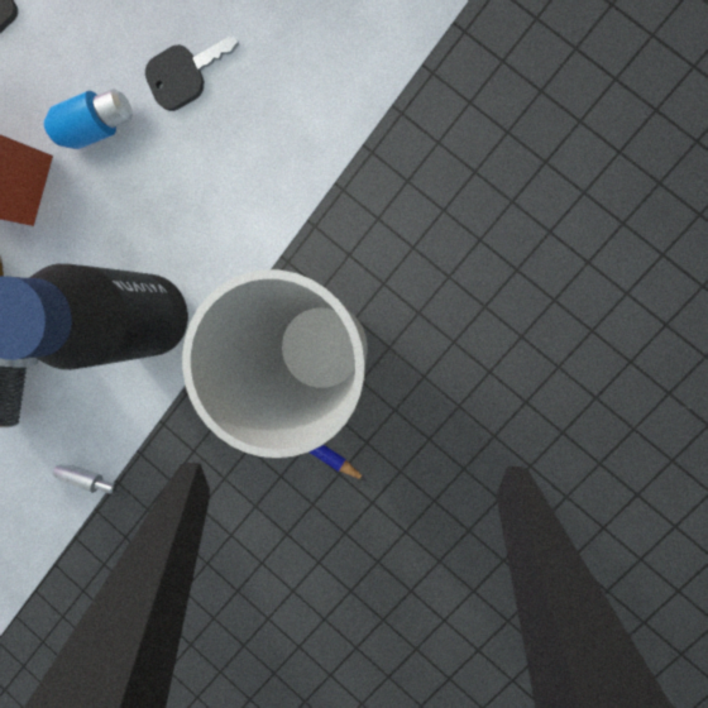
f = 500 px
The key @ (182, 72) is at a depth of 248 millimetres.
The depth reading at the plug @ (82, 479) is 272 millimetres.
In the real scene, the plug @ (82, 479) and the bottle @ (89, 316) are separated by 122 millimetres, point to point.
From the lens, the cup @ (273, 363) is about 242 millimetres away.
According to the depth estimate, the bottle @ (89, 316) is 194 millimetres from the camera.
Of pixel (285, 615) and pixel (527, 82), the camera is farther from pixel (285, 615).
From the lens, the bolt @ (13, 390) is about 267 millimetres away.
